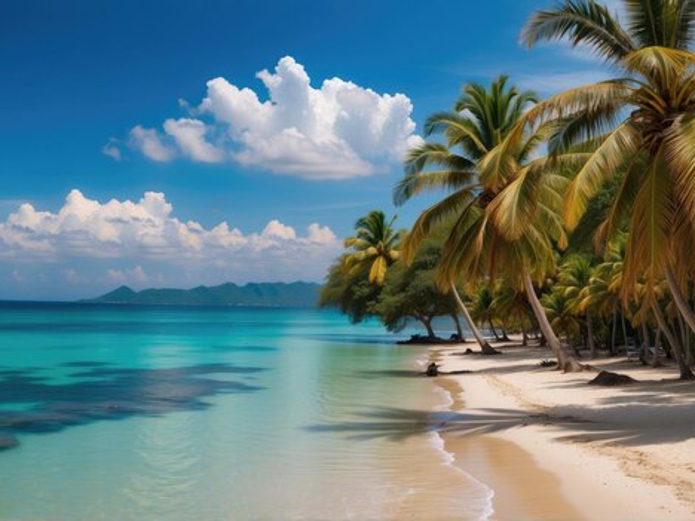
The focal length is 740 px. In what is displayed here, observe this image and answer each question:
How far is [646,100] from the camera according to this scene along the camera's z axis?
11.8 m

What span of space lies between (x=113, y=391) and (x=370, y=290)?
3634cm

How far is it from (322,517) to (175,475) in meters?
3.46

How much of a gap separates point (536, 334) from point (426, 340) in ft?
28.4

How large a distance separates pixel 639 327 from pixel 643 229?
21.8 meters

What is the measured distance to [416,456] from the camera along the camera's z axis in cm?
1185

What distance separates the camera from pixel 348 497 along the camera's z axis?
943 cm

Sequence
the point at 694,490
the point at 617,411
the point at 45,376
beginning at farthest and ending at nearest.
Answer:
the point at 45,376, the point at 617,411, the point at 694,490

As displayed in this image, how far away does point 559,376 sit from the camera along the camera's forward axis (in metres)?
23.0

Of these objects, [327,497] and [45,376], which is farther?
[45,376]

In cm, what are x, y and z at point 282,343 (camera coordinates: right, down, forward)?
(-479, 622, 5595)

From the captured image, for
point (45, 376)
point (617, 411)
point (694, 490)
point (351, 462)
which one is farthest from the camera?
point (45, 376)

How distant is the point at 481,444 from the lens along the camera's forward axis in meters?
12.6

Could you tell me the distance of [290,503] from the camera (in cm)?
930

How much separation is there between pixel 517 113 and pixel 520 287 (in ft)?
25.7

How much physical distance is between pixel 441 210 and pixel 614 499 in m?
15.2

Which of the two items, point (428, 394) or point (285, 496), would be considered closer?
point (285, 496)

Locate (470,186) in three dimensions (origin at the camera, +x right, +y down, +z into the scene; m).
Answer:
(3.89, -2.36, 23.42)

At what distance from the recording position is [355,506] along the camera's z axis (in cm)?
898

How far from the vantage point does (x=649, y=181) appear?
1157 cm

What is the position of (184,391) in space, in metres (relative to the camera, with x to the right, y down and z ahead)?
(-5.01, 4.04, 23.33)

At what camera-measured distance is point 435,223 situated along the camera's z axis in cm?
2372

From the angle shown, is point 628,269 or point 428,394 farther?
point 428,394
